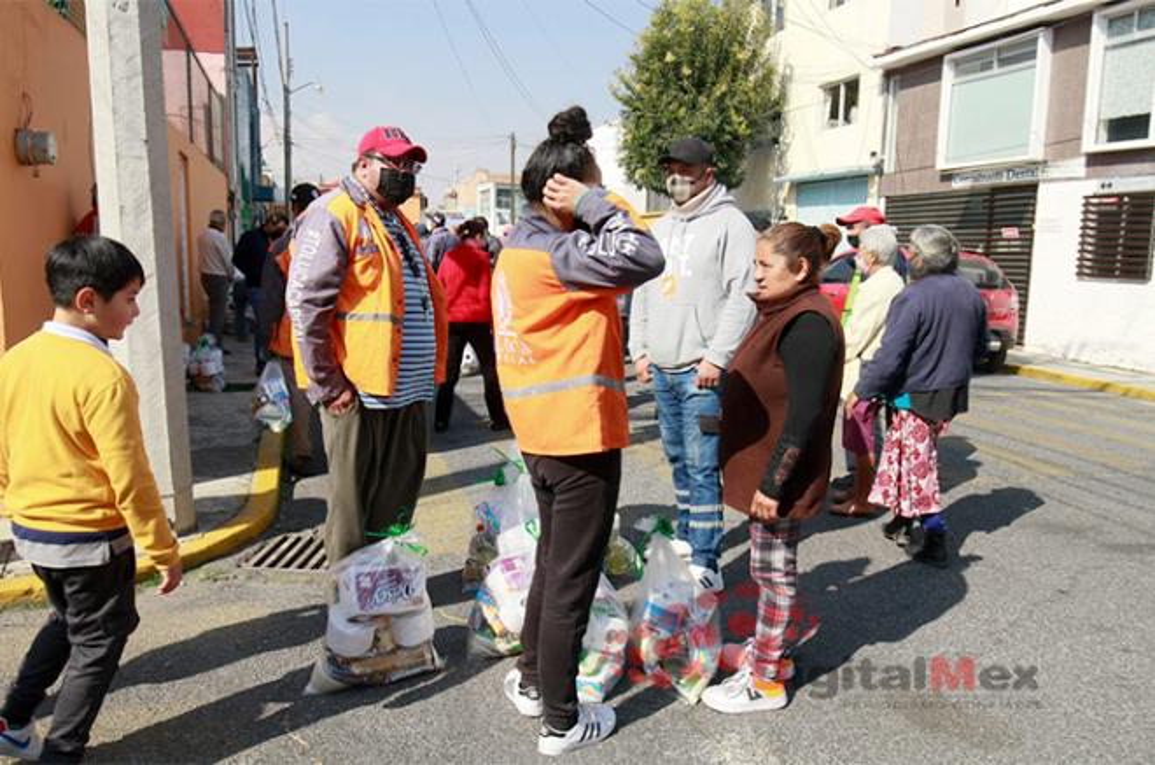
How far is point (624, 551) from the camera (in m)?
4.332
